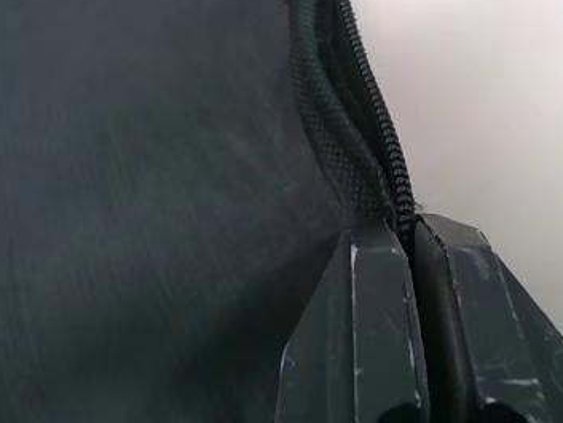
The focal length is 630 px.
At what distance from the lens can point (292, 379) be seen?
64 millimetres

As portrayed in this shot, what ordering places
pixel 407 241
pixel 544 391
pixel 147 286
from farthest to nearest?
pixel 147 286 → pixel 407 241 → pixel 544 391

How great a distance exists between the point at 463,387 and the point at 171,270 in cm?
6.6

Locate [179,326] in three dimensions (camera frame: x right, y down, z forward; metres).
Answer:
(-0.017, 0.019, 0.109)

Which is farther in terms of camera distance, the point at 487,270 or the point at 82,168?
the point at 82,168

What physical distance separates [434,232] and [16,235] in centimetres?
8.9

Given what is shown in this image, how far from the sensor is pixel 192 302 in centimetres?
11.0

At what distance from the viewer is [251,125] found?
126 millimetres

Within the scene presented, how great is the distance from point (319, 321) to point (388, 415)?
0.01 meters

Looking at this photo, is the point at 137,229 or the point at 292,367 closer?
the point at 292,367

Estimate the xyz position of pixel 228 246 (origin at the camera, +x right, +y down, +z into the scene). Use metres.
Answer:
(-0.009, 0.006, 0.113)

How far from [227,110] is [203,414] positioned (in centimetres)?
6.0

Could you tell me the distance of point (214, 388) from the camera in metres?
0.10

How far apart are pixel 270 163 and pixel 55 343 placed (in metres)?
0.05

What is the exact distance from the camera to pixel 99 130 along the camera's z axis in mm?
140

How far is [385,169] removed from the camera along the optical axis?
0.10 metres

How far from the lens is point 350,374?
63mm

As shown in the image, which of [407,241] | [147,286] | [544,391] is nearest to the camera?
[544,391]

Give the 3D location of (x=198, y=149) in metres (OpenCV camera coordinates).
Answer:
(-0.016, -0.013, 0.128)

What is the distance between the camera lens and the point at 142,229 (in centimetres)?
12.2

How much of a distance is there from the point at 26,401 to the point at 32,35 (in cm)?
9.5

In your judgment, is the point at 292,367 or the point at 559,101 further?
the point at 559,101

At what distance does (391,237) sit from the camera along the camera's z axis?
0.265 ft
